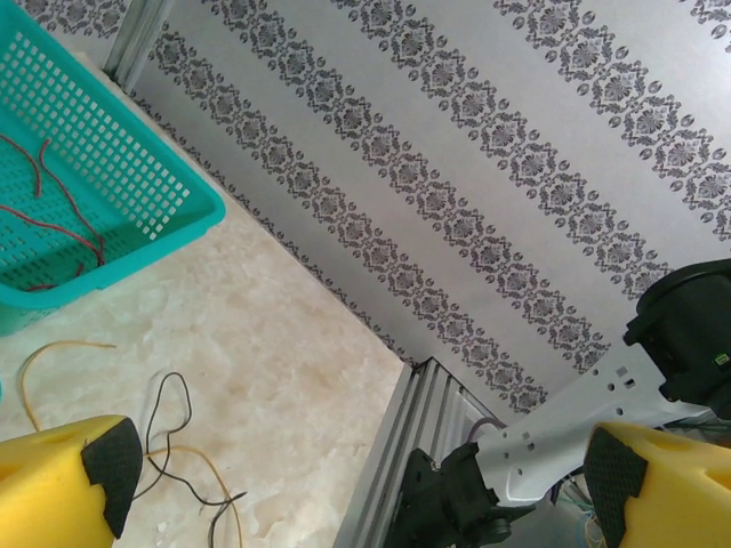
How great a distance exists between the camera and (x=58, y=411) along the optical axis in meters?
0.357

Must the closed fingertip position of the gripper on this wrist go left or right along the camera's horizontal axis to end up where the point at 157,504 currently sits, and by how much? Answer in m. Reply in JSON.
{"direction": "left", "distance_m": 0.164}

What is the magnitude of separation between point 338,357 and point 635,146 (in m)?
0.485

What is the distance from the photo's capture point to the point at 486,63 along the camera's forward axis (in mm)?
599

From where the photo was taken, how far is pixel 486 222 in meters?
0.679

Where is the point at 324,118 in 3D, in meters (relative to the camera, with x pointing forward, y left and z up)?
(0.695, 0.051, 0.247)

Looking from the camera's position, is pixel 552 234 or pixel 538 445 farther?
pixel 552 234

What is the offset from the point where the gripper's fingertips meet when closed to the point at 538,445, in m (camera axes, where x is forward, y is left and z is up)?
(0.292, -0.155, -0.111)

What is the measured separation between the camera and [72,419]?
360 mm

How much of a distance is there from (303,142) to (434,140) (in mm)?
210

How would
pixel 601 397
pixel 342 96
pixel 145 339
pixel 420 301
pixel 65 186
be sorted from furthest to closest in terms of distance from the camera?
pixel 420 301, pixel 342 96, pixel 65 186, pixel 145 339, pixel 601 397

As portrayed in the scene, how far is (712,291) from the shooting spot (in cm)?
30.4

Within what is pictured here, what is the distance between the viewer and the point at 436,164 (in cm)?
67.0

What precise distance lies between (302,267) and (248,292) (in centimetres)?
13.7

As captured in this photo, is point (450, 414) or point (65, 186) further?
point (450, 414)

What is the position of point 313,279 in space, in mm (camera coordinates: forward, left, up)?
(713, 70, -2)

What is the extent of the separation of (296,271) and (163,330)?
0.258 m

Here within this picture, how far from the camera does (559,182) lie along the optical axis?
627 millimetres

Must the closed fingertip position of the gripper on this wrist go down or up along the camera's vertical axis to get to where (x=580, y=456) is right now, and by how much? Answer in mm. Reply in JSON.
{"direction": "down", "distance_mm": 111}

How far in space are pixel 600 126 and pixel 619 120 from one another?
0.023 metres

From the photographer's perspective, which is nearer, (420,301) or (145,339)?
(145,339)

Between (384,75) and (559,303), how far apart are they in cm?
43.0

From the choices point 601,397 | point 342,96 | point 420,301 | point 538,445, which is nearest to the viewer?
point 601,397

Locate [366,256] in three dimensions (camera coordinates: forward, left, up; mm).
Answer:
(762, -14, 36)

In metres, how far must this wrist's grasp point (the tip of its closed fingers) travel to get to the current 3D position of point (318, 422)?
0.457

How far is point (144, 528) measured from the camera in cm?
34.4

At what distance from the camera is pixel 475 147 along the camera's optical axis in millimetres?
644
